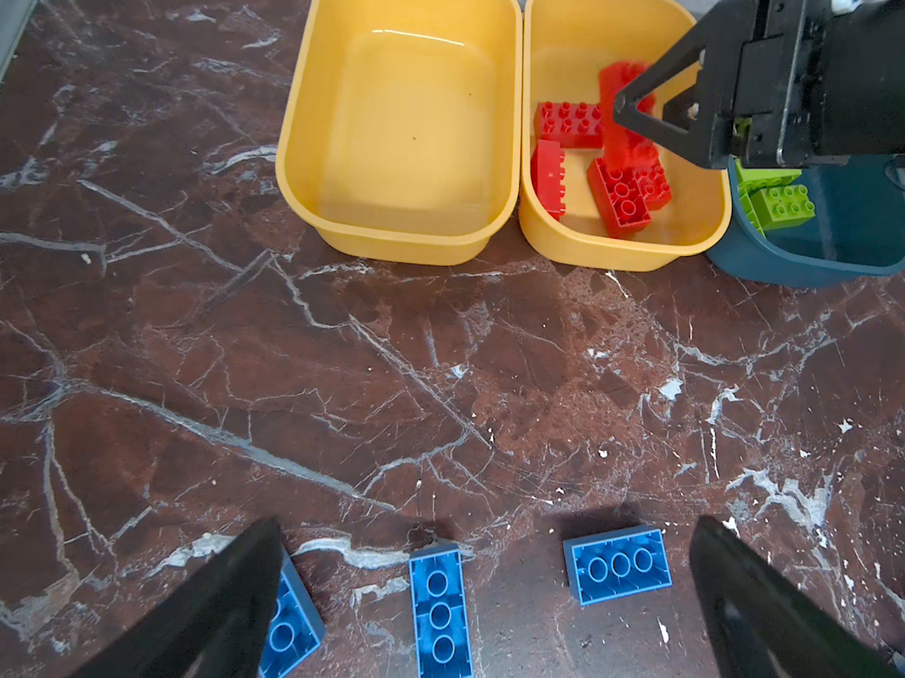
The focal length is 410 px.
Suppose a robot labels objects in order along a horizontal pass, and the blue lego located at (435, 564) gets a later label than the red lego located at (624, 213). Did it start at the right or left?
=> right
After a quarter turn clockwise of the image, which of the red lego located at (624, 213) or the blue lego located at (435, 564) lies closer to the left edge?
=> the blue lego
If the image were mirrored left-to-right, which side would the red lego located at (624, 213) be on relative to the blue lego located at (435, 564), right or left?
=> left
